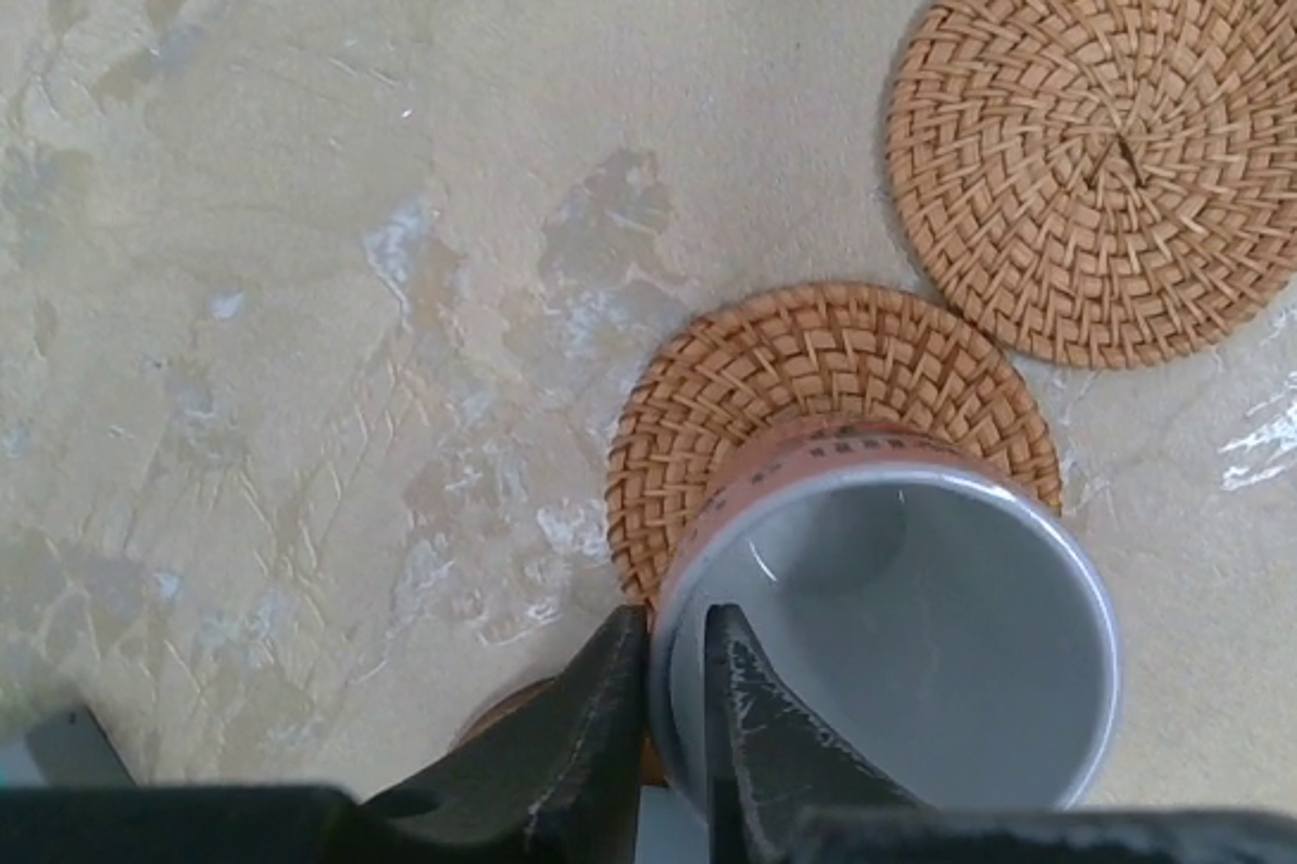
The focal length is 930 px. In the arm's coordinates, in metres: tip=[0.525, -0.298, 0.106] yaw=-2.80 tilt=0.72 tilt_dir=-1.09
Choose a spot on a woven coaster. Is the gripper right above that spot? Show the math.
Woven coaster: at (1122, 115)
Where the gripper would land: (676, 625)
Error right in the picture ~ 0.087 m
Error up in the picture ~ 0.096 m
Picture right, in the arm's axes = (cos(yaw), sin(yaw)) = (cos(-2.80), sin(-2.80)) = (-0.942, -0.335)
Picture up, in the arm's axes = (-sin(yaw), cos(yaw)) = (0.335, -0.942)
Move = error right * picture right + error up * picture up = 0.087 * (-0.942, -0.335) + 0.096 * (0.335, -0.942) = (-0.050, -0.120) m
Goal = tip + move = (0.525, -0.298) + (-0.050, -0.120) = (0.475, -0.418) m
Distance to move = sqrt((-0.050)**2 + (-0.120)**2) = 0.130 m
Lined up (within 0.02 m)? 0.130 >= 0.02, so no
